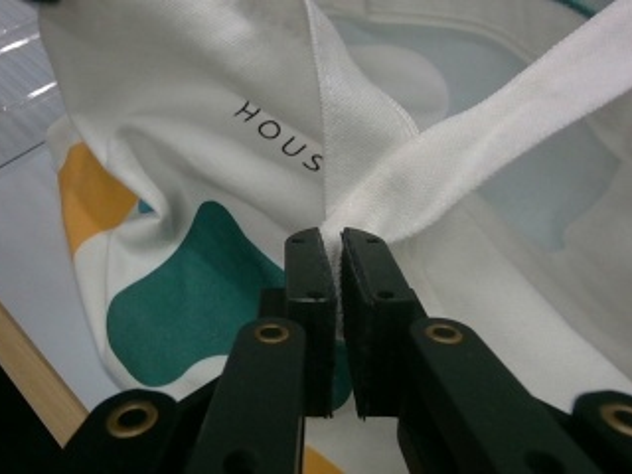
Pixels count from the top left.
How far does the white strap near x=506, y=127 sit from the surface at x=12, y=194? [centimeters]

27.8 centimetres

Which is nearer to us in this shot, the surface at x=194, y=303 or the white strap near x=506, y=127?

the white strap near x=506, y=127

Estimate depth: the surface at x=178, y=360. [centimeters]

17.2 centimetres

Tell me if the surface at x=135, y=180 is farther away than the surface at x=322, y=38. Answer yes or no.

yes

depth of the surface at x=494, y=135
[centimeters]

10.3 centimetres

The surface at x=64, y=334 — depth? [centimeters]

21.2 centimetres

